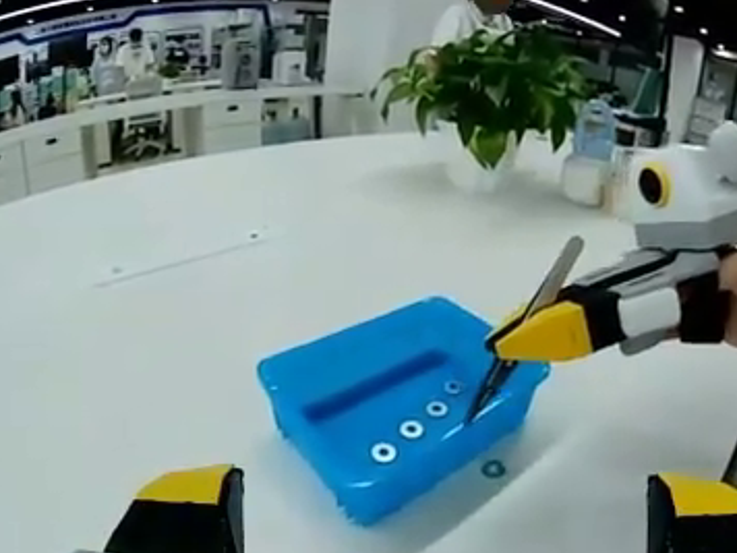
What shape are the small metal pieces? They are flat rings with a hole in the middle.
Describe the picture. A robot gripper holds tweezers over a blue plastic tray with small metal washers on a white table, with a potted plant and a lab-like room behind.
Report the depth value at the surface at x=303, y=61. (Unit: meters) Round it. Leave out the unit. 3.26
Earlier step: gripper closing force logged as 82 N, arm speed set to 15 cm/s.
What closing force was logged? 82 N
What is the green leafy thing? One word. Plant
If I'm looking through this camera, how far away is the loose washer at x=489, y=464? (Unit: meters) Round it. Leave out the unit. 0.27
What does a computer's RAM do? Temporarily holds data in use
